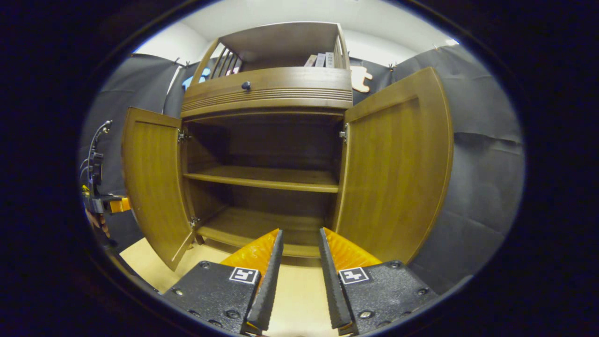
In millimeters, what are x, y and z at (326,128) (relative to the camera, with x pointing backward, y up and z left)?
(-656, 223, -120)

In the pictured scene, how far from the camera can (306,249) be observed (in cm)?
50.3

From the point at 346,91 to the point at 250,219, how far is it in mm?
723

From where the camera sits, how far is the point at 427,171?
4.42 inches

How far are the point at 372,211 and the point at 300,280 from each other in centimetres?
45.3

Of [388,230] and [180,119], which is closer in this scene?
[388,230]

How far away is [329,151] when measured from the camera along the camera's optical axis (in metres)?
0.670

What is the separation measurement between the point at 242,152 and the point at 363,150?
0.594 m

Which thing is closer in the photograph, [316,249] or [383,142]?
[383,142]

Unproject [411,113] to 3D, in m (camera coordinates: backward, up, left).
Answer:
(-0.126, 0.075, -0.127)

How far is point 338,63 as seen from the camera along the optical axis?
0.453m

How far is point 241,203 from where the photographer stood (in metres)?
0.797

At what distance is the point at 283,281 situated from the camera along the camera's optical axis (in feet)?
1.362

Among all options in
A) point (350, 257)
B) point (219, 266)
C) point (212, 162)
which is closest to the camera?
point (219, 266)

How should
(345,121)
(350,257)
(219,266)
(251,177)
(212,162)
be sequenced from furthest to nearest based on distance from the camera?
1. (212,162)
2. (251,177)
3. (345,121)
4. (350,257)
5. (219,266)

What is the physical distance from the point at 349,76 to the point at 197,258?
93.6 cm

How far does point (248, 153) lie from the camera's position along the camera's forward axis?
0.695 m

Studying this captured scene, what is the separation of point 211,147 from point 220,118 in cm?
22.1

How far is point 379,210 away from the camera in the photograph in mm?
202

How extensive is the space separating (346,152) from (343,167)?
43mm

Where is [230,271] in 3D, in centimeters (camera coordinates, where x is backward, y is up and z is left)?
(-6.3, -6.6, 4.1)

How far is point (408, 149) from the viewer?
0.464ft

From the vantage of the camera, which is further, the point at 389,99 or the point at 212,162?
the point at 212,162
